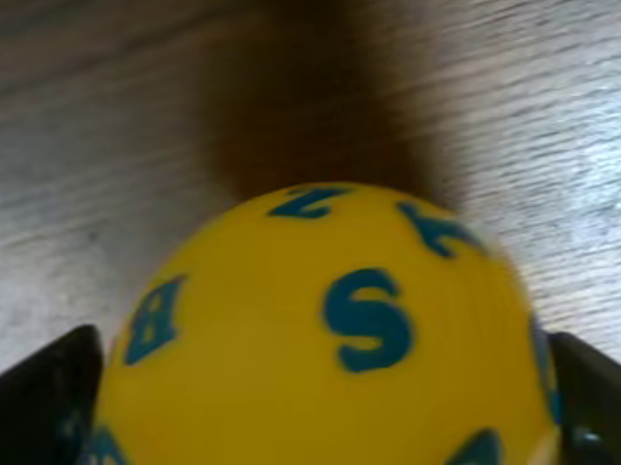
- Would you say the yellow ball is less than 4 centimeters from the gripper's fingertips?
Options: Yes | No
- Yes
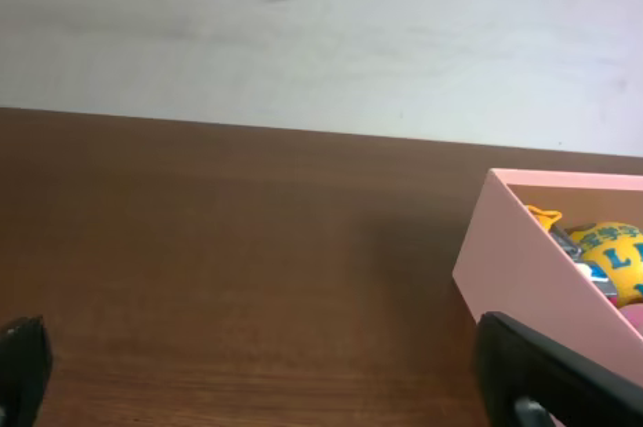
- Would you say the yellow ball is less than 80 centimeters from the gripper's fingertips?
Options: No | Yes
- Yes
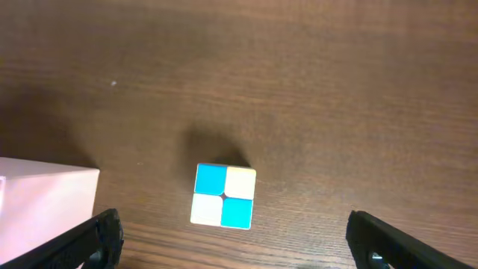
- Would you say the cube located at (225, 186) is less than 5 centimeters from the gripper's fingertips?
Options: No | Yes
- No
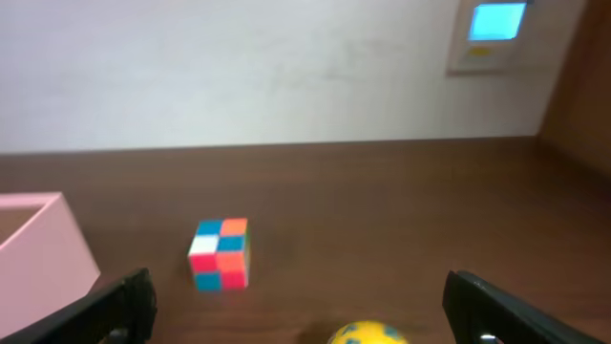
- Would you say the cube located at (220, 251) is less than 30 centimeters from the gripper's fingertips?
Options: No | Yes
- Yes
